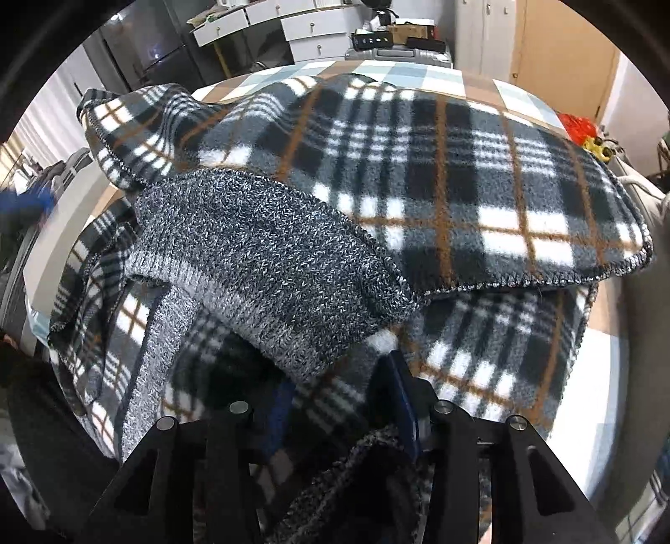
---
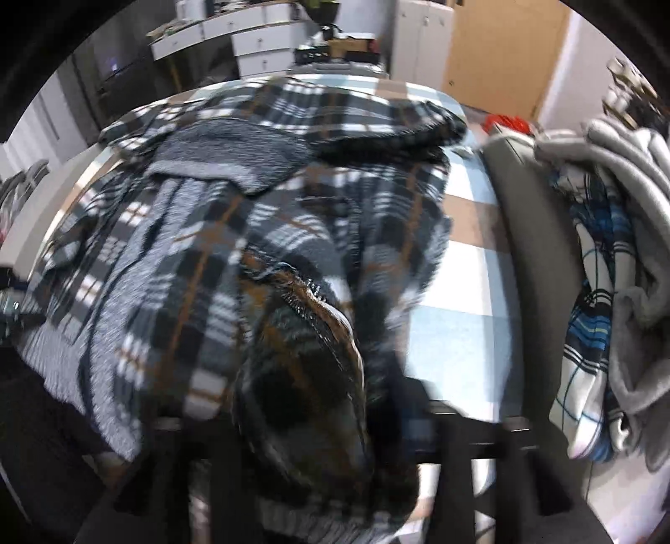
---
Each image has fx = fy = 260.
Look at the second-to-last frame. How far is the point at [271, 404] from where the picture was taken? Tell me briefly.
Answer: It's 8.3 centimeters away.
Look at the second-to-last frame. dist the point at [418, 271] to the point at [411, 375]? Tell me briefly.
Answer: ~4.8 centimeters
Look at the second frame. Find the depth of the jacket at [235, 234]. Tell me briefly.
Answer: About 16.1 centimeters.
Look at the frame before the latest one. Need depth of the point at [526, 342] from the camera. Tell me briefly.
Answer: It's roughly 10.5 centimeters from the lens.
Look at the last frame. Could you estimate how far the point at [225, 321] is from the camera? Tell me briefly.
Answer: 13.5 centimeters.
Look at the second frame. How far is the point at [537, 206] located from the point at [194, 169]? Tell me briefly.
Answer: It's about 30.8 centimeters.
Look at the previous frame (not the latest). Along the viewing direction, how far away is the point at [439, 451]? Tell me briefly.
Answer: About 6.2 centimeters.
